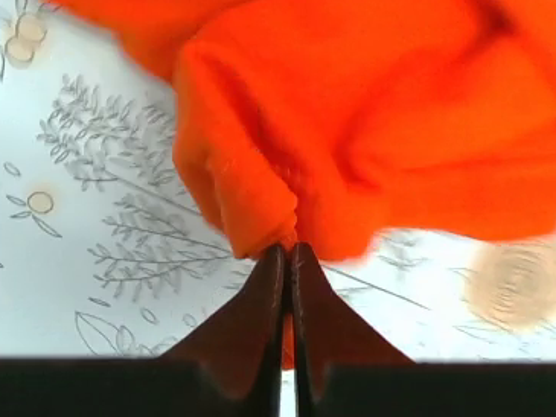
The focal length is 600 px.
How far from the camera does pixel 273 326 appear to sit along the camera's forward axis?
9.5 centimetres

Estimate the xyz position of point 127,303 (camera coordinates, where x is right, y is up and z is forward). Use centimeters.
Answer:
(-5.6, -3.5, 22.5)

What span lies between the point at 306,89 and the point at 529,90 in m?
0.066

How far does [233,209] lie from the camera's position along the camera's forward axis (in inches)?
6.44

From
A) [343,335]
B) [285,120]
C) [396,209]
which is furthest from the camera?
[396,209]

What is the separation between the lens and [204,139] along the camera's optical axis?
0.556 ft

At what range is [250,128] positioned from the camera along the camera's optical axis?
17.3 centimetres

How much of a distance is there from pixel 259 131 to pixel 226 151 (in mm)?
15

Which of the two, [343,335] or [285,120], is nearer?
[343,335]

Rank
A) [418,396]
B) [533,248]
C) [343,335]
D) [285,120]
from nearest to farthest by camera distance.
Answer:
1. [418,396]
2. [343,335]
3. [285,120]
4. [533,248]

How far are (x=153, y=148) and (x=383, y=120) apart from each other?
0.079m

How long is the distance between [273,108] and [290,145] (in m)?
0.012

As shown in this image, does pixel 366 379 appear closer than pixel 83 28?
Yes

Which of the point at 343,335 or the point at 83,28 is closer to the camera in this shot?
the point at 343,335

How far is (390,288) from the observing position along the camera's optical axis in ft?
0.749

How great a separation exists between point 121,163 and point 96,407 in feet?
0.596

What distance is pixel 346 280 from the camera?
22.6cm

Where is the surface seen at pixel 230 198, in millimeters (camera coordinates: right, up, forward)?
(-13, 3, 164)

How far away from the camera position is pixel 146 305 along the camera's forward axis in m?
0.226

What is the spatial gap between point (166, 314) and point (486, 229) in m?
0.120

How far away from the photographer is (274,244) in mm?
146

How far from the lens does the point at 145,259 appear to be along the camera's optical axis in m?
0.219

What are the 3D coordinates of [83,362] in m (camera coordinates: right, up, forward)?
(-0.011, -0.009, 0.035)
